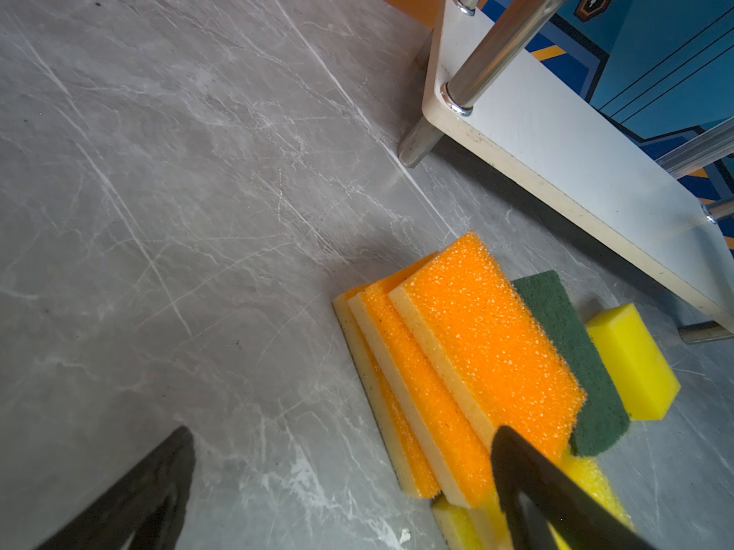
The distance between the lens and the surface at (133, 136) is 17.5 centimeters.
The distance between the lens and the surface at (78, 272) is 14.1 centimeters.
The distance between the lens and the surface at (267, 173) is 21.4 centimeters.
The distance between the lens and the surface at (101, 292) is 14.3 centimeters.
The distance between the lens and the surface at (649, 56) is 52.0 centimeters.
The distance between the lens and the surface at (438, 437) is 16.2 centimeters.
